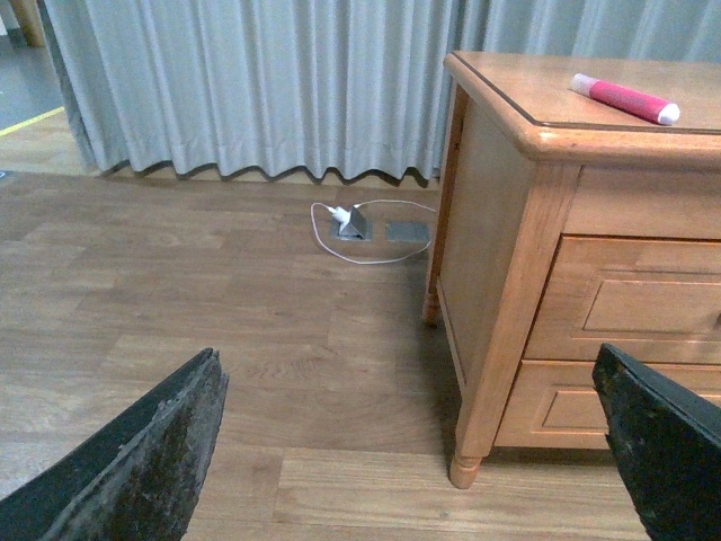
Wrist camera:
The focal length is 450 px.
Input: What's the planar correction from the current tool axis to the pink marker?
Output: Shift it 22.0 cm to the right and 0.9 cm up.
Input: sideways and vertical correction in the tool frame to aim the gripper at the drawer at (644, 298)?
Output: To center the drawer at (644, 298) on the tool axis, the gripper moves 27.1 cm to the right and 16.7 cm down.
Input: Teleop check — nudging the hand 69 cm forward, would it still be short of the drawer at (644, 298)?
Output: No
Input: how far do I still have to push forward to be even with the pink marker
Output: About 29.3 cm.
